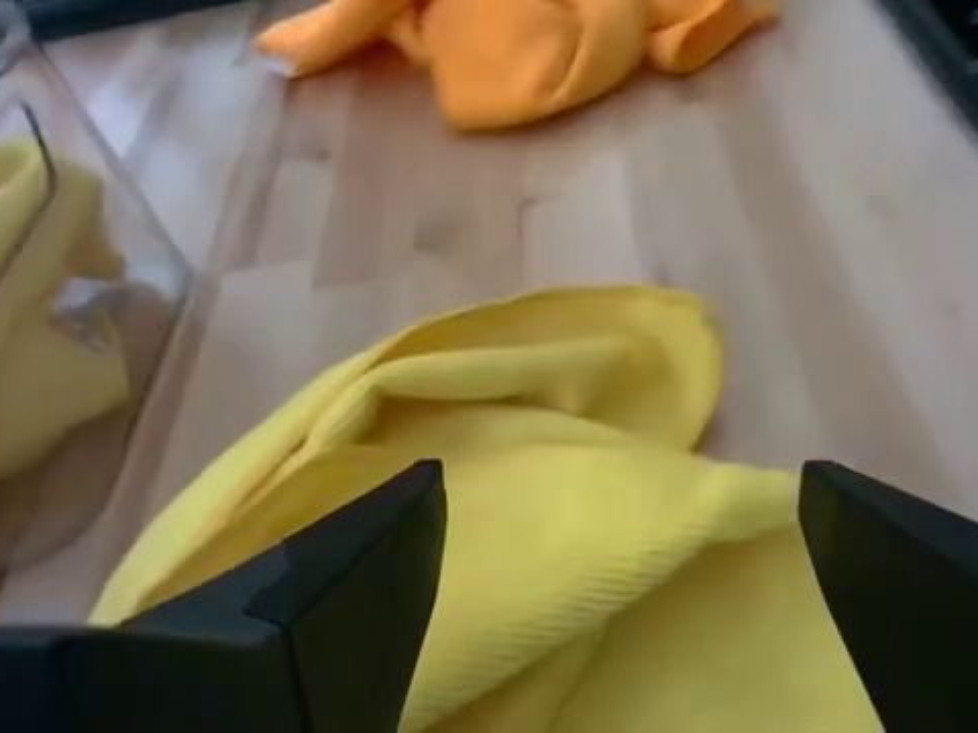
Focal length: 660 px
Query: For alignment with the yellow towel located at (481, 389), is a rightward move of the end effector required? Write 1 for yes and 0 for no.
Result: 0
Query: Is the cloth located at (11, 383) located on the left relative to the gripper in this image? Write 1 for yes and 0 for no.
Result: 1
Query: Along the gripper's pointing direction, would the yellow towel located at (481, 389) lie beyond a 50 millimetres advance? Write 1 for yes and 0 for no.
Result: 1
Query: how far till the fingertips are even with the cloth located at (11, 383)
Result: 94 millimetres
